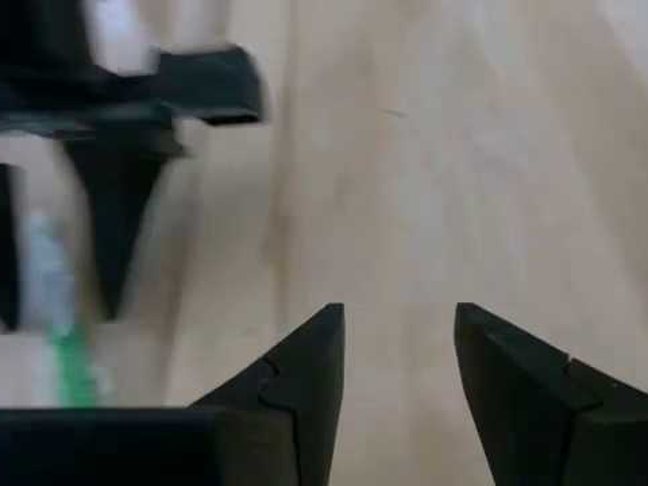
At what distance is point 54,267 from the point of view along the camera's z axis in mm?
220

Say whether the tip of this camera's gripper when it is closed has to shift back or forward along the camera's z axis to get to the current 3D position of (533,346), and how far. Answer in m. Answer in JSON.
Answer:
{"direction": "back", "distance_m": 0.032}

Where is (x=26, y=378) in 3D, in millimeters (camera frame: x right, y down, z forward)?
(-126, 58, 192)

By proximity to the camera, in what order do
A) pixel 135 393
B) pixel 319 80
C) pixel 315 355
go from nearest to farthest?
pixel 315 355
pixel 135 393
pixel 319 80

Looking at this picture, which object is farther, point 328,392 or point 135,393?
point 135,393

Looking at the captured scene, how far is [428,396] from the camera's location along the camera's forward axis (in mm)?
158

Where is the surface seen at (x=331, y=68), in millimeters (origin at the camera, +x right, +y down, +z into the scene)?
(5, -106, 263)

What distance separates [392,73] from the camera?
252 millimetres

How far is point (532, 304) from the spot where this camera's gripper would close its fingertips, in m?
0.088

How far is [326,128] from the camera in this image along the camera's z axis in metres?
0.237

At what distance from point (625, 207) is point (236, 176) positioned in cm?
18.6

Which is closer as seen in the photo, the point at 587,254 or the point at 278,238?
the point at 587,254

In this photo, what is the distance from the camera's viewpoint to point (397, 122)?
23.1cm

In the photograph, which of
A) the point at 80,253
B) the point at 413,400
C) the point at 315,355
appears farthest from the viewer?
the point at 80,253

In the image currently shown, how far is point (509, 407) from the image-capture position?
0.073 meters

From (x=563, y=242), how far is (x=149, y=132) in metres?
0.175

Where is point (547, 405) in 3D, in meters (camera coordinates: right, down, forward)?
(0.033, 0.024, 0.061)

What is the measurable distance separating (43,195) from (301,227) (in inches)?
5.92

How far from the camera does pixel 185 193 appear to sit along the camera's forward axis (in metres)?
0.232

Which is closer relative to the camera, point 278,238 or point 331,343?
point 331,343

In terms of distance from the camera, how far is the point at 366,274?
0.188m

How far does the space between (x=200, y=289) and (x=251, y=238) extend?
33 mm

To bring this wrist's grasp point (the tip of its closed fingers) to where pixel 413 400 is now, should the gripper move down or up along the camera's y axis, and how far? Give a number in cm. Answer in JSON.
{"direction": "down", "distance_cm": 3.9}

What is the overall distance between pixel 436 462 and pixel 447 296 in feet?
0.205

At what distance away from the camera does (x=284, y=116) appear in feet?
0.815

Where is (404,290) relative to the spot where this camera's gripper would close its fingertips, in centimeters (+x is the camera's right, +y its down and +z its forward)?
(1.5, 0.1, 7.3)

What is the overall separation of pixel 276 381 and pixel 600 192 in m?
0.185
